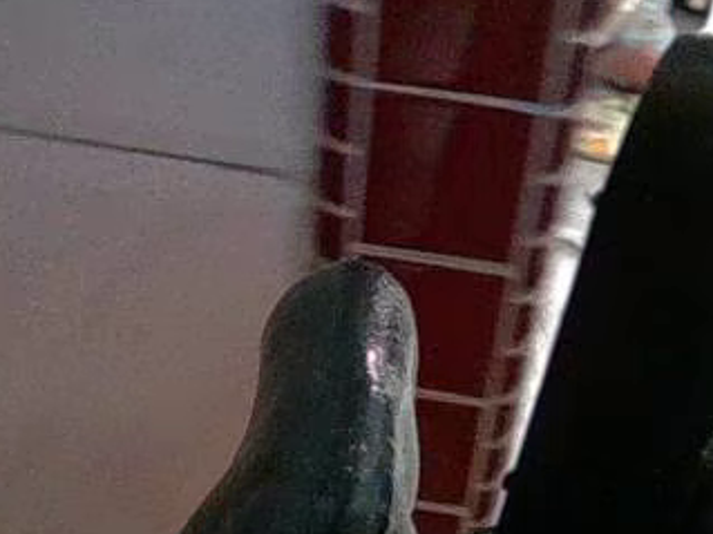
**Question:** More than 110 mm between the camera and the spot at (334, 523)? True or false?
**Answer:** False

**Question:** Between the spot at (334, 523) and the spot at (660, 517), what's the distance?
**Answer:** 2.2 cm

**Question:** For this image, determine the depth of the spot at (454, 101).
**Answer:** 24.3 cm

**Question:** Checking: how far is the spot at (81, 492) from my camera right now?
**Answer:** 35.7 cm

